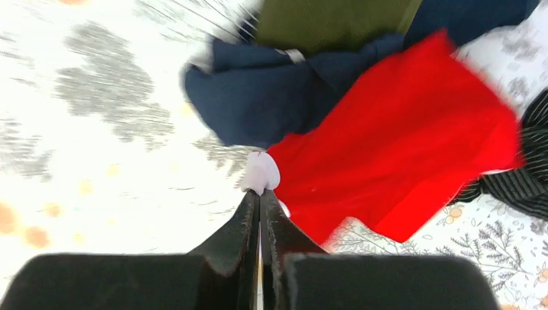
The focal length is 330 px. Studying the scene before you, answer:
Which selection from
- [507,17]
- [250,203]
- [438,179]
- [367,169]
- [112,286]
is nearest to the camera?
[112,286]

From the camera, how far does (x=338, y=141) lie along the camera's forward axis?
227 millimetres

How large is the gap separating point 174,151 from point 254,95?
11.3cm

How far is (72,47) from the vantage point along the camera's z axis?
0.29 m

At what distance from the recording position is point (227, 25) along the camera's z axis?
29.4cm

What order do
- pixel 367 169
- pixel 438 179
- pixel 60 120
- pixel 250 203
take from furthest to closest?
pixel 60 120
pixel 438 179
pixel 367 169
pixel 250 203

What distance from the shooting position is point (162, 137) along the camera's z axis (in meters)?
0.32

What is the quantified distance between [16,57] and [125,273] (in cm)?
35.3

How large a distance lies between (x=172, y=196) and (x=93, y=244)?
0.335ft

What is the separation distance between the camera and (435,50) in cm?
24.0

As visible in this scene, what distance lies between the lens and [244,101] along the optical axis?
258 millimetres

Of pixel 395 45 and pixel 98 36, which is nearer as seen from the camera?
pixel 395 45

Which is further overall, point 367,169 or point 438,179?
point 438,179

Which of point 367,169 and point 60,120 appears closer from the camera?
point 367,169

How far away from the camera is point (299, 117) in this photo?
270 millimetres

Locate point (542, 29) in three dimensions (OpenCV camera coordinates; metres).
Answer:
(0.247, -0.116, 0.310)

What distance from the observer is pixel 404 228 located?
0.946 ft

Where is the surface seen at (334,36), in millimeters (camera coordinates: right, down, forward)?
(44, -86, 242)

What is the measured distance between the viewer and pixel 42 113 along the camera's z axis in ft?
0.99

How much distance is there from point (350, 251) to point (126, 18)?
31.9 cm

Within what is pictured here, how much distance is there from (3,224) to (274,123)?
0.30 meters

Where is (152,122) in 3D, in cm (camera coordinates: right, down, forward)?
(-11.6, -3.1, 31.1)

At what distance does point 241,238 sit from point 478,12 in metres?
0.29
